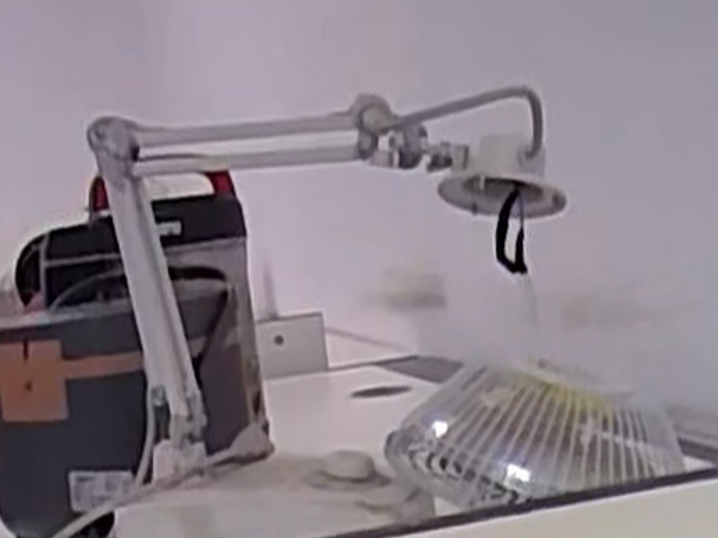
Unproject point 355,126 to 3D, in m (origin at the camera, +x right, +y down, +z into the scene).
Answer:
(-0.003, -0.088, 0.813)

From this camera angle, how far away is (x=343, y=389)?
1750 mm

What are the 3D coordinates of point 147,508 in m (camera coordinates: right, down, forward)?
(-0.141, 0.158, 0.832)

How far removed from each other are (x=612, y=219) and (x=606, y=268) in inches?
3.93

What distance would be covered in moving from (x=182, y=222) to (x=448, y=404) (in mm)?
502

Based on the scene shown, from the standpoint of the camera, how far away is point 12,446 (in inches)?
38.72

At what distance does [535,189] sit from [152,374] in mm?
290

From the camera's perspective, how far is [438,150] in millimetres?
827

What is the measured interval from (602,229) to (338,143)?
0.652 meters

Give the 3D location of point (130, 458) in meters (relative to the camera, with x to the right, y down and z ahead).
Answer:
(-0.168, 0.138, 0.922)

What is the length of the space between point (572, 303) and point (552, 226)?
16.2 cm

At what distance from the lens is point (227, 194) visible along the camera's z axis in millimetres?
1240

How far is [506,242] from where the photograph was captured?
82.4 cm

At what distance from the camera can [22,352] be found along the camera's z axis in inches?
37.98

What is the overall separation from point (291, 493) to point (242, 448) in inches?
4.02

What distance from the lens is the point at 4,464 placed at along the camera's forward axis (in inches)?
39.29

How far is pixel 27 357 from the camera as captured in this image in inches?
37.71

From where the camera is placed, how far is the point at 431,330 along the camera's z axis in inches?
85.14
